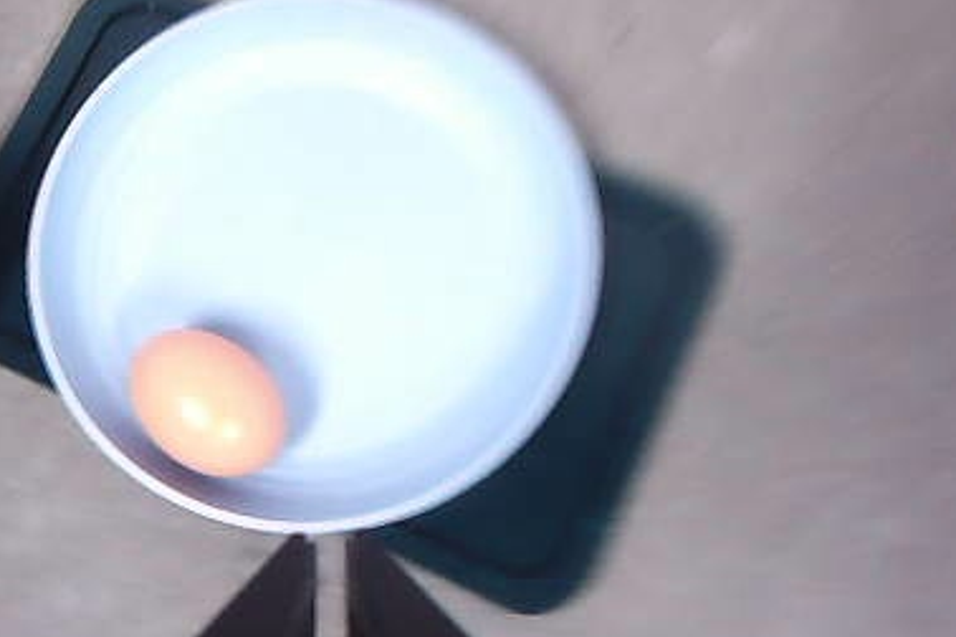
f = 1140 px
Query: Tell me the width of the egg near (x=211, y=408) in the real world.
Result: 5.0 cm
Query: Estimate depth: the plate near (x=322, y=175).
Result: 43.2 cm
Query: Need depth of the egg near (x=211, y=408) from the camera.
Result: 37.7 cm
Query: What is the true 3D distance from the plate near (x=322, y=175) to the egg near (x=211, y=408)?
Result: 10.6 cm
